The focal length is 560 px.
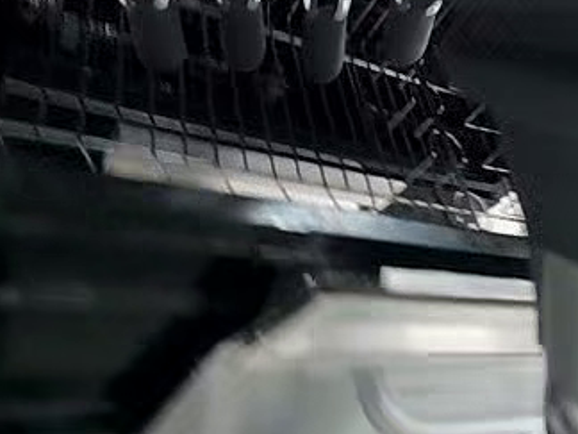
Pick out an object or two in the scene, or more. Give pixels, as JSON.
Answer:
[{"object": "wire rack", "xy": [279, 125]}]

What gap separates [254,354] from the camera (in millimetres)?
203

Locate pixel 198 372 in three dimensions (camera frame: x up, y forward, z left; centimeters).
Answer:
(-6.0, 22.2, 3.5)

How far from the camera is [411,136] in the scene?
0.507m

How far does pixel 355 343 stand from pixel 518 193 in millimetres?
137

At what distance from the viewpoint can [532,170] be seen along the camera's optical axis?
0.208 ft

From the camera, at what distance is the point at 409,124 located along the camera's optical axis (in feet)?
1.647

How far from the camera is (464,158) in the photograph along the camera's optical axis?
0.526 meters

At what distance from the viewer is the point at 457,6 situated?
59 millimetres

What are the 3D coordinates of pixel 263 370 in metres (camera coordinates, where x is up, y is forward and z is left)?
(-0.058, 0.215, 0.010)

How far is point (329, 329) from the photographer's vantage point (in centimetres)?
18.6

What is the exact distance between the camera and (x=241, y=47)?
6.85 inches
